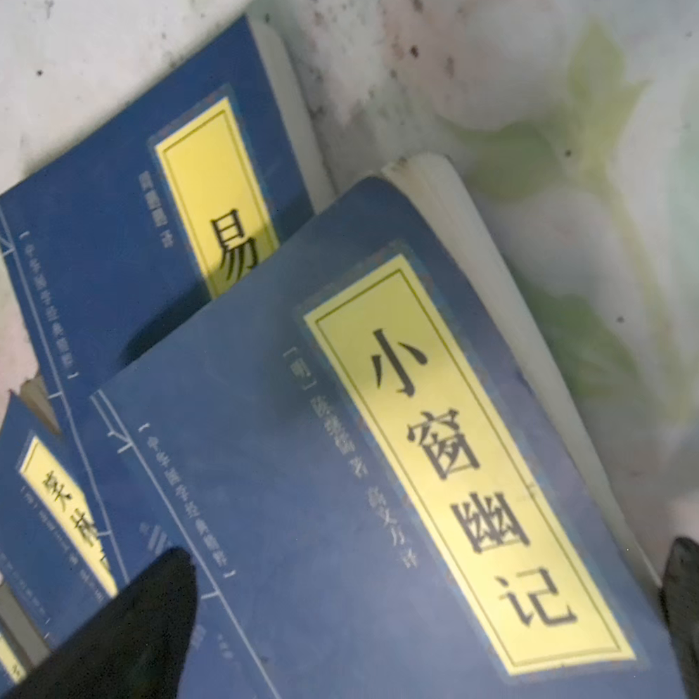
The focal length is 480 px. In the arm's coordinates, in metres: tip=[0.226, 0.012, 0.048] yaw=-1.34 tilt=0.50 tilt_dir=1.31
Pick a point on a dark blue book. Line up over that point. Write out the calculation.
Dark blue book: at (355, 448)
Where the gripper would land: (429, 544)
Gap right in the image ≈ -0.018 m
Gap up in the image ≈ 0.016 m
Image right, in the arm's axes = (cos(yaw), sin(yaw)) = (cos(-1.34), sin(-1.34)) = (0.229, -0.973)
Image up, in the arm's axes = (-sin(yaw), cos(yaw)) = (0.973, 0.229)
Move = gap right × image right + gap up × image up = -0.018 × (0.229, -0.973) + 0.016 × (0.973, 0.229) = (0.011, 0.021) m
New position = tip + move = (0.226, 0.012) + (0.011, 0.021) = (0.237, 0.033) m
Length of the move = √(0.011² + 0.021²) = 0.024 m
Lined up before moving (within 0.02 m)? 0.024 ≥ 0.02, so no
